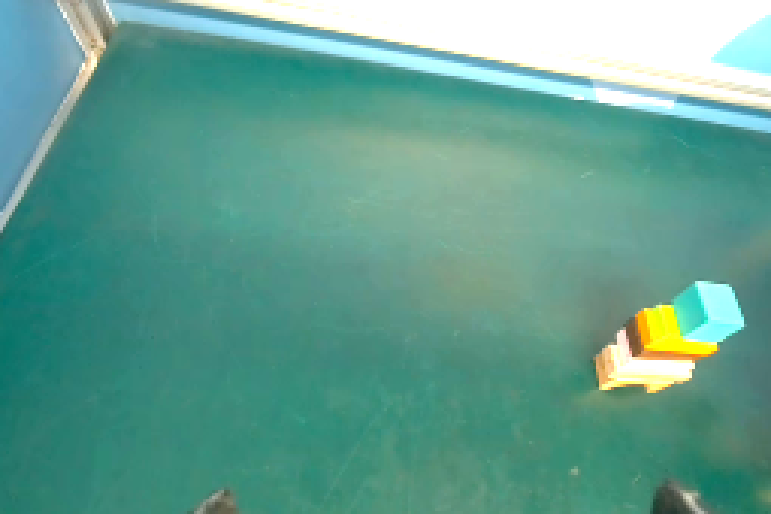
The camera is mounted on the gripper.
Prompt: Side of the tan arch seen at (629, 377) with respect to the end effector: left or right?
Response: Right.

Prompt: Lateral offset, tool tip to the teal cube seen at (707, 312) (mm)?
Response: Right 190 mm.

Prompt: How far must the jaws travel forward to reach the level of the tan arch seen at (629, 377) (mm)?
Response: 224 mm.

